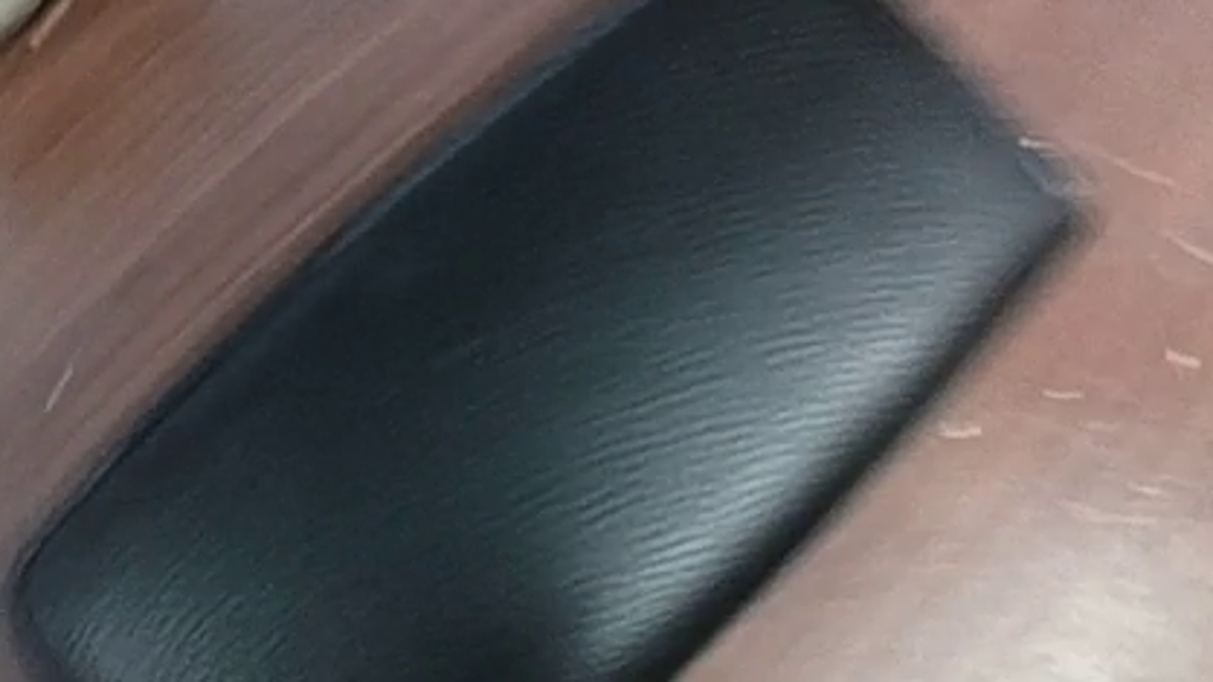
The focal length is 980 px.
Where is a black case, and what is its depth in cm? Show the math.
Pixel: (480, 477)
Opposite edges: (345, 232), (729, 616)
Size in pixels = √((729 - 345)² + (616 - 232)²) = 543 px
Actual size ≈ 10.1 cm
Depth = focal length · actual size / size in pixels = 980 · 10.1 / 543 = 18.2 cm
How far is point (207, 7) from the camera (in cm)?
24.6
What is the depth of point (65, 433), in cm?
21.3
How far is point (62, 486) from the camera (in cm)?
21.0
